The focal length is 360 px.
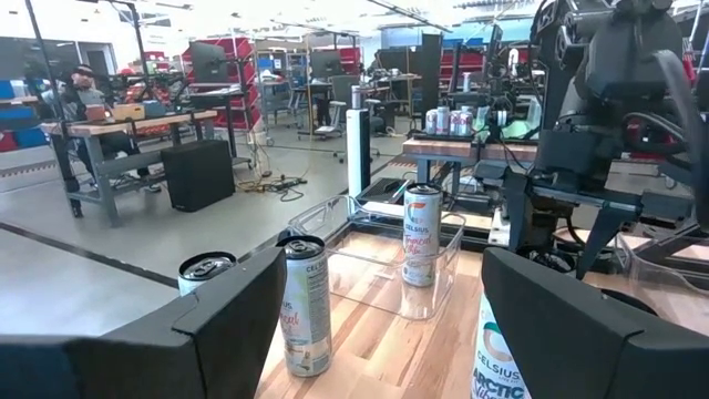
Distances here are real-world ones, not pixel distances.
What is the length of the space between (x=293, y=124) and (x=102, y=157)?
2894 mm

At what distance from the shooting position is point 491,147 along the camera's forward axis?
5.336 feet

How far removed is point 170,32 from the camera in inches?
169.50

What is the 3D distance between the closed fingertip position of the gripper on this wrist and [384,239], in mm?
630

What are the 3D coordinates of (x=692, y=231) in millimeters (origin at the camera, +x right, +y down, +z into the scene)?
(490, 42, 517)

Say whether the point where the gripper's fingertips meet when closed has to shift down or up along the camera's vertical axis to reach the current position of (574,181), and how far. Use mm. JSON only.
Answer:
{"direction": "up", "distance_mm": 39}

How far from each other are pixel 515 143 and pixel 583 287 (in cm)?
169.2

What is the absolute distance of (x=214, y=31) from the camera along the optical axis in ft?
14.85

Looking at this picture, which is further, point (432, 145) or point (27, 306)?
point (27, 306)

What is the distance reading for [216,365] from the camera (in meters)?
0.07

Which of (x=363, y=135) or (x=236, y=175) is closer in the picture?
(x=363, y=135)

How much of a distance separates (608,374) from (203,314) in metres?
0.07

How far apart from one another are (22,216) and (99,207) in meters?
0.62

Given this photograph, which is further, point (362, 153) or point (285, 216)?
point (285, 216)

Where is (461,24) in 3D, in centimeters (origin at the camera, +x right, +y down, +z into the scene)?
(127.8, -216.8, 435.7)

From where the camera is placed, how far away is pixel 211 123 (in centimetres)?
370.7

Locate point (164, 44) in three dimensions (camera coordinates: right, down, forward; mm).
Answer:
(-2323, -1902, 4294)

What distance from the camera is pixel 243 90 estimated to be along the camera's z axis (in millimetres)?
4326

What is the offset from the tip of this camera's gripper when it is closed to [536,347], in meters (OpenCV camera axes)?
(0.031, 0.014, -0.029)

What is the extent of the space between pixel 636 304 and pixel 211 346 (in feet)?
1.05

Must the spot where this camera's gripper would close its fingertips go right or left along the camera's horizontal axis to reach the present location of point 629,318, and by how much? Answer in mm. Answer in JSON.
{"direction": "right", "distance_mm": 39}

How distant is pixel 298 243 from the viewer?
15.44 inches

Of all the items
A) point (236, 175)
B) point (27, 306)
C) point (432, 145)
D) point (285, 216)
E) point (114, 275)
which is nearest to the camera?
point (432, 145)

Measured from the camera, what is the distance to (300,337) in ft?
1.27

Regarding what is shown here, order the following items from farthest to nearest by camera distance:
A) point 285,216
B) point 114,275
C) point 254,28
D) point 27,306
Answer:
point 254,28, point 285,216, point 114,275, point 27,306

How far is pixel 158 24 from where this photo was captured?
4250 millimetres

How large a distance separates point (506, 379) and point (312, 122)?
17.095 feet
